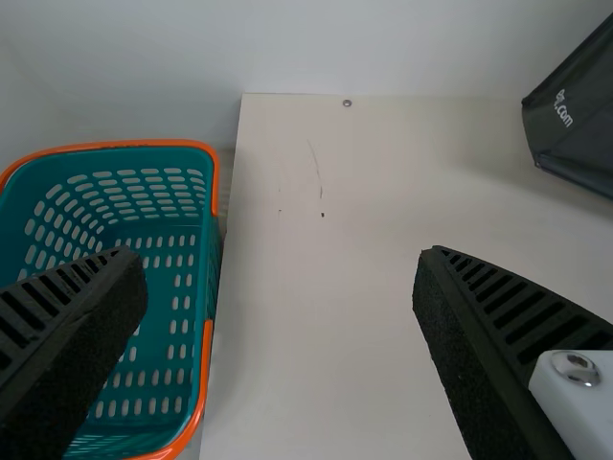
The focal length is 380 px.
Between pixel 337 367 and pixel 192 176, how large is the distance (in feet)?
1.090

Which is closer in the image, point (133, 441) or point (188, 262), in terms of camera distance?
point (133, 441)

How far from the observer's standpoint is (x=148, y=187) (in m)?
0.569

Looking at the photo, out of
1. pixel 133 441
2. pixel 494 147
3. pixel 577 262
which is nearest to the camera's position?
pixel 133 441

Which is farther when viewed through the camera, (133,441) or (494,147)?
(494,147)

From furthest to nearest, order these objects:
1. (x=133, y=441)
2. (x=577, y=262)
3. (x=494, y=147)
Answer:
(x=494, y=147), (x=577, y=262), (x=133, y=441)

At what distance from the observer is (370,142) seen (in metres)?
0.562

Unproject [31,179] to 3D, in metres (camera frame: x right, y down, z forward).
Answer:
(-0.357, -0.058, 0.479)

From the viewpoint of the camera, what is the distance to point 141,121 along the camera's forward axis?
2.162ft

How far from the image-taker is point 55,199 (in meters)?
0.518

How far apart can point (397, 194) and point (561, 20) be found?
31.3cm

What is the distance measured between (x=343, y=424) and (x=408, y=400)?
0.076m

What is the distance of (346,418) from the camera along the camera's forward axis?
39.6 cm

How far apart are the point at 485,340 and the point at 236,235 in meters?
0.433

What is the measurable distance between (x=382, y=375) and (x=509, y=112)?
0.455 metres

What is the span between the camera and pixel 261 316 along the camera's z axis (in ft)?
1.457

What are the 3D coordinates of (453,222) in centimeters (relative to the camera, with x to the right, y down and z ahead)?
(19.8, -0.2, 50.3)

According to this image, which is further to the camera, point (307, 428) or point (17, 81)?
point (17, 81)

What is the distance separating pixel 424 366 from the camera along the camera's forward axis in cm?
42.0

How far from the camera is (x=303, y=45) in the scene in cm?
52.9

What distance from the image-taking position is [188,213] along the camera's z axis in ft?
2.056

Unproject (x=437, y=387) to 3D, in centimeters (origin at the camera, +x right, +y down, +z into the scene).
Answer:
(14.4, 18.1, 41.0)

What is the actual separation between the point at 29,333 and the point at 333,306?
0.394m
